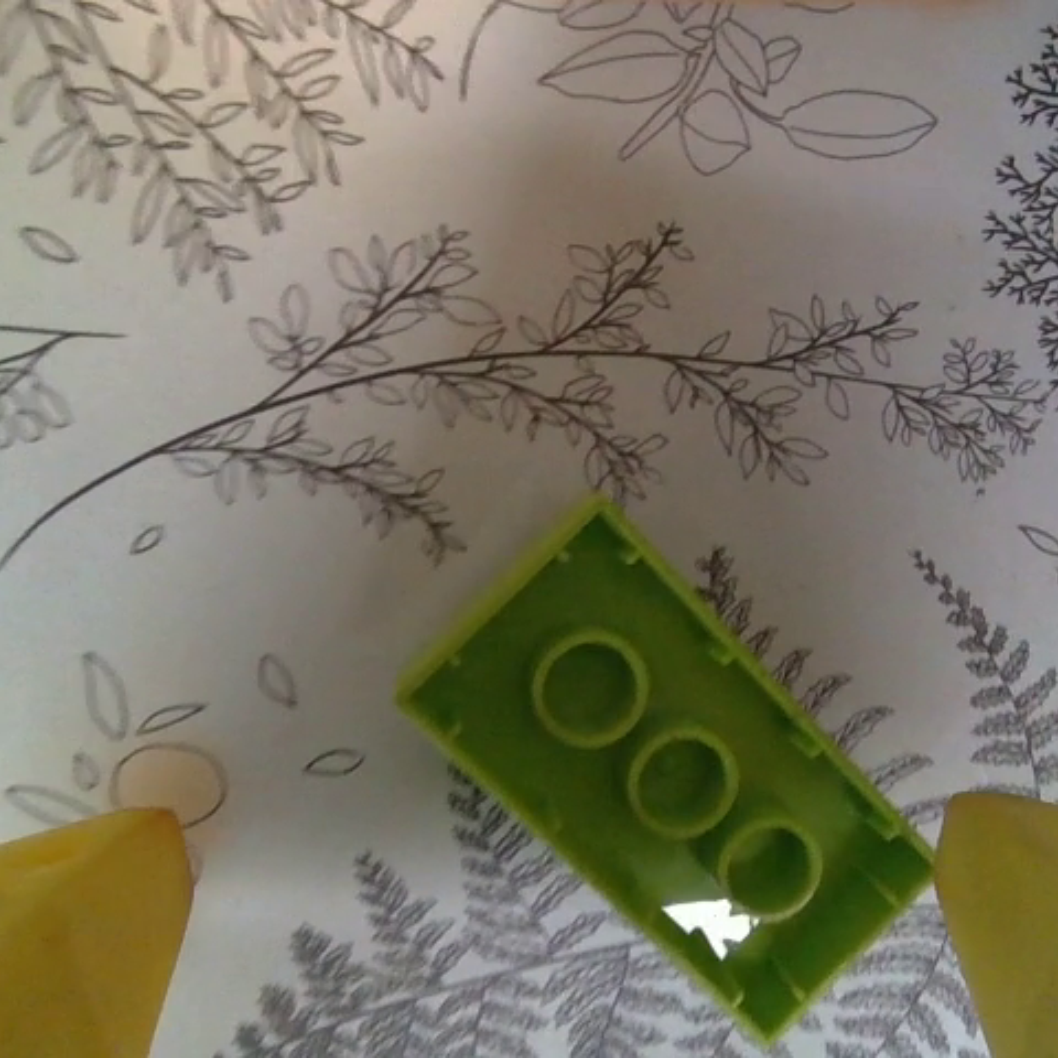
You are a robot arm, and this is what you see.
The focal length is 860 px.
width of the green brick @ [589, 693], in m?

0.031

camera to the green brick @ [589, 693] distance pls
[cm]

9.7

